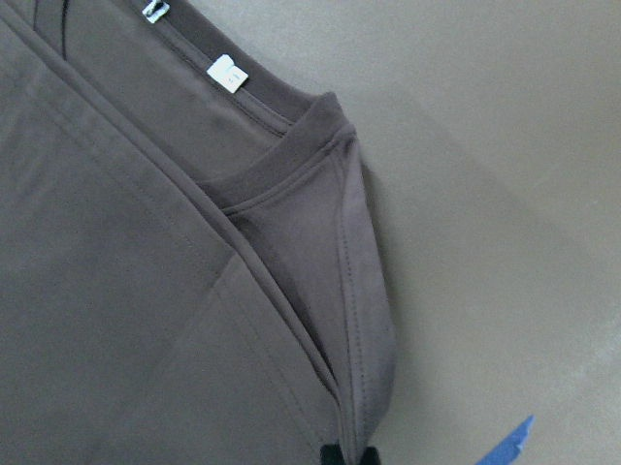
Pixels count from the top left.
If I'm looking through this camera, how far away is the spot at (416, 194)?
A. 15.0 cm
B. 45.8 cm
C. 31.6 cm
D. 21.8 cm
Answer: D
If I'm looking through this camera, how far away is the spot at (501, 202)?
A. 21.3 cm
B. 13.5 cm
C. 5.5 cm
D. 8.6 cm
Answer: A
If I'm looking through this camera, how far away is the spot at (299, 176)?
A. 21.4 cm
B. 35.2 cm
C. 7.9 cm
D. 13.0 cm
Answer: A
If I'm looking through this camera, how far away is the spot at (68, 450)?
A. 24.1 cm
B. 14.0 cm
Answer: A
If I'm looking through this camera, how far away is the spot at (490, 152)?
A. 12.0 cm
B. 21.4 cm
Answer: B
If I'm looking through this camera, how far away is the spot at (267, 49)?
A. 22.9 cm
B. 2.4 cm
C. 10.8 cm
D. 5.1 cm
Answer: A
